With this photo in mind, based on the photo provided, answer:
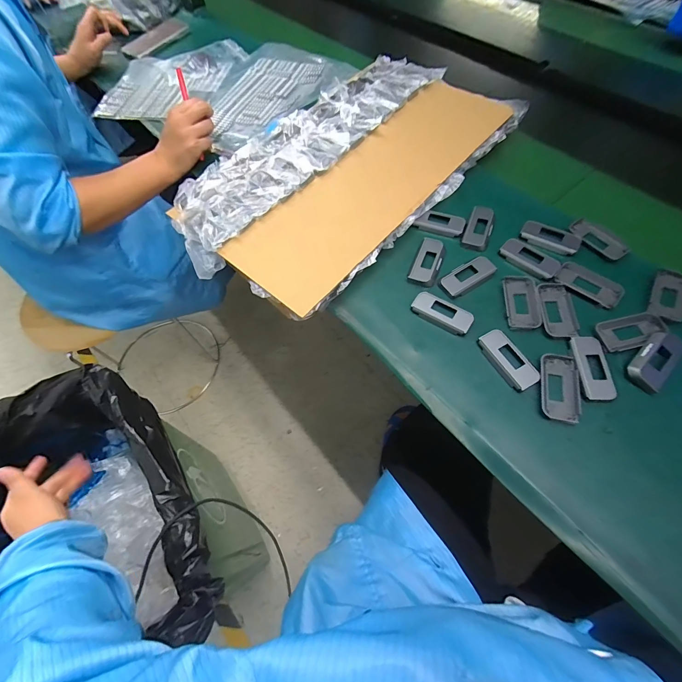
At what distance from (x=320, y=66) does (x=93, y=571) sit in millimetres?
929

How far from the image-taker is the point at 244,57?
750 mm

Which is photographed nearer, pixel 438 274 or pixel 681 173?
pixel 438 274

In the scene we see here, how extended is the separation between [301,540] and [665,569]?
32.19 inches

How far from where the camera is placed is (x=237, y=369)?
4.009 ft

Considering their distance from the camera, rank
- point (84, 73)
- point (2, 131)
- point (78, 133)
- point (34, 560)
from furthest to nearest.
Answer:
point (84, 73) > point (78, 133) > point (2, 131) > point (34, 560)

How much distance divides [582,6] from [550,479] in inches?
43.30

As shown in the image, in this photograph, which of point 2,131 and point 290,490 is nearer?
point 2,131

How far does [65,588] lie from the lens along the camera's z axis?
0.34 metres

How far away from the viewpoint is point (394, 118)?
578 mm

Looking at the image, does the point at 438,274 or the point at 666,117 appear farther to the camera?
the point at 666,117

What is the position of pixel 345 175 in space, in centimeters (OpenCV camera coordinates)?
(0.8, -26.0, 52.8)

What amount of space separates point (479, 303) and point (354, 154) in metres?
0.32

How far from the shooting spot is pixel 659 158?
2.145ft

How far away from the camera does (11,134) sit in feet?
1.43

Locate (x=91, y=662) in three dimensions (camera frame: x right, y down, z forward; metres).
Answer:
(-0.190, 0.245, 0.256)

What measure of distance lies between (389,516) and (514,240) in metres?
0.42

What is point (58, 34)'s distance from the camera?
0.89 metres

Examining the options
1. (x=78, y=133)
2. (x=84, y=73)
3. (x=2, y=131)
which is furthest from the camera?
(x=84, y=73)

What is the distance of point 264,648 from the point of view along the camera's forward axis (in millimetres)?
207

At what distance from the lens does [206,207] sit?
49.2cm

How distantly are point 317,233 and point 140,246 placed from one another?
17.72 inches

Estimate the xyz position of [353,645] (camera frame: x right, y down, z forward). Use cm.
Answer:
(0.7, 18.2, 20.2)
